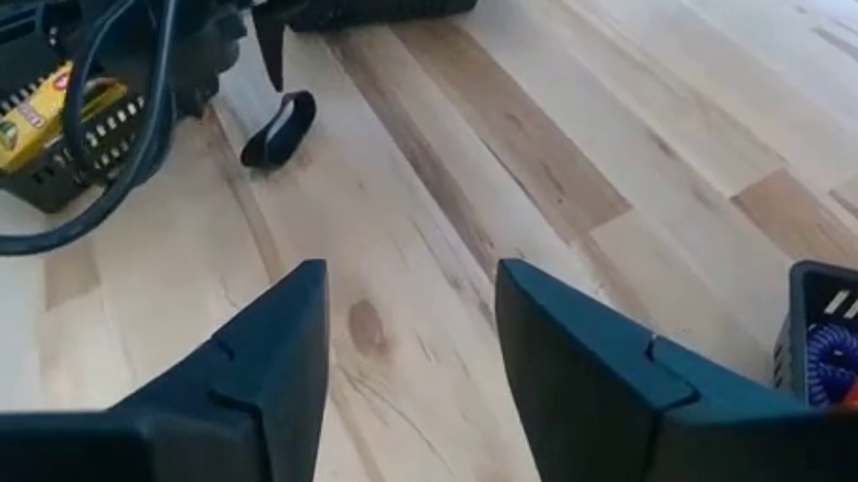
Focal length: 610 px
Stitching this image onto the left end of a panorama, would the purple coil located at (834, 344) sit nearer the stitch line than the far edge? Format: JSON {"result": "yes"}
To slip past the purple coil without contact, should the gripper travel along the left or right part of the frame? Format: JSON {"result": "left"}
